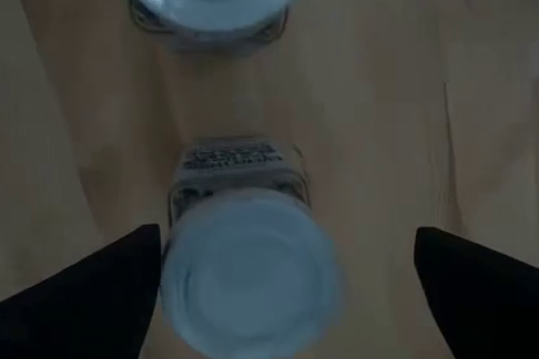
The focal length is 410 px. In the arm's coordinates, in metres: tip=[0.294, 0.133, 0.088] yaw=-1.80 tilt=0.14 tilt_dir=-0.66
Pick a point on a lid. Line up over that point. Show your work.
Lid: at (249, 287)
Where the gripper would land: (296, 241)
Error right in the image ≈ -0.013 m
Error up in the image ≈ -0.008 m
Image right, in the arm's axes = (cos(yaw), sin(yaw)) = (cos(-1.80), sin(-1.80)) = (-0.227, -0.974)
Image up, in the arm's axes = (-sin(yaw), cos(yaw)) = (0.974, -0.227)
Move = error right × image right + error up × image up = -0.013 × (-0.227, -0.974) + (-0.008) × (0.974, -0.227) = (-0.005, 0.014) m
Goal = tip + move = (0.294, 0.133) + (-0.005, 0.014) = (0.289, 0.147) m
Distance to move = √((-0.005)² + 0.014²) = 0.015 m
Lined up to begin with (within 0.02 m)? 0.015 < 0.02, so yes
